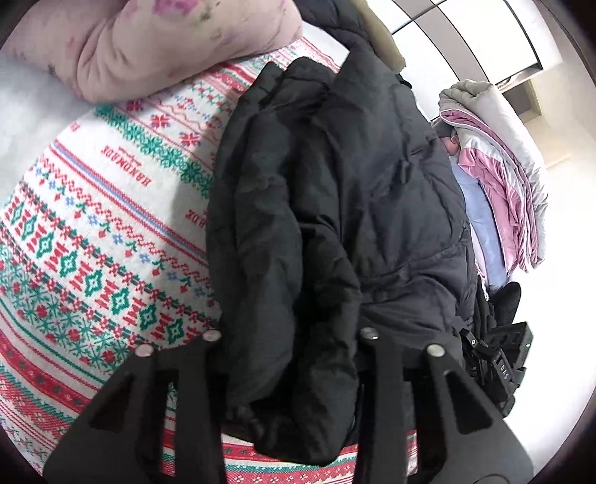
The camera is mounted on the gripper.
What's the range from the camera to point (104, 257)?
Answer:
10.6 centimetres.
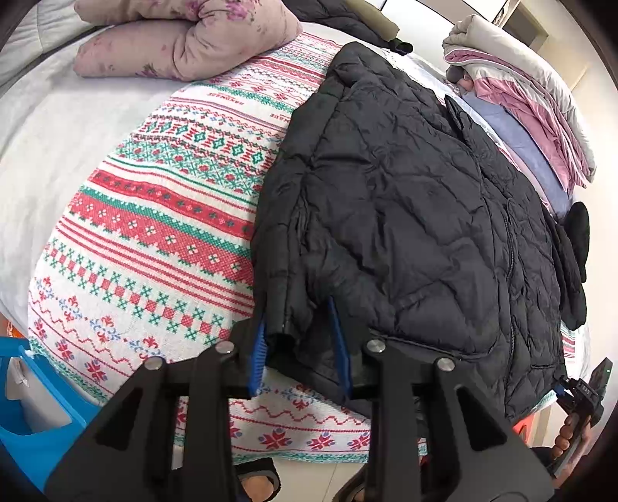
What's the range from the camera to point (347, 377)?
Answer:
6.7 centimetres.
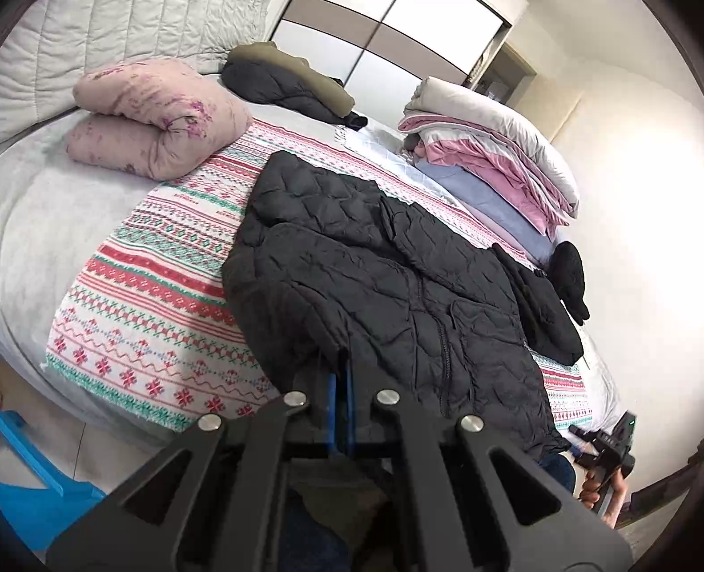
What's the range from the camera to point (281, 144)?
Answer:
54.4 centimetres.
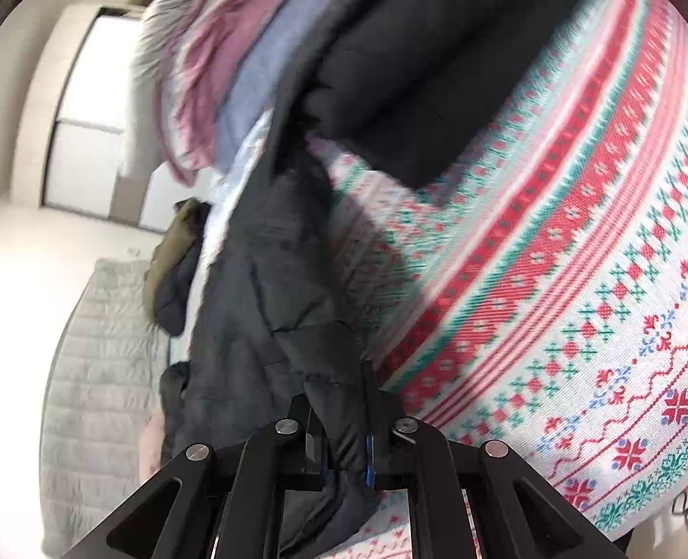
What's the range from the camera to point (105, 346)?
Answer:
103.3 centimetres.
